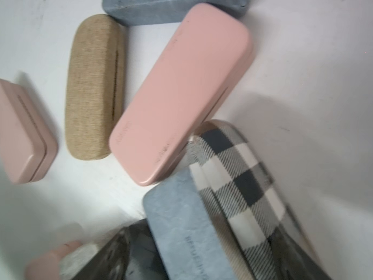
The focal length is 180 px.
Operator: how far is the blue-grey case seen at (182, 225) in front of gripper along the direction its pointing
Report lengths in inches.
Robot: That'd be 0.9 in.
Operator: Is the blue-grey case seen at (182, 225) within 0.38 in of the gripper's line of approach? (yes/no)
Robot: No.
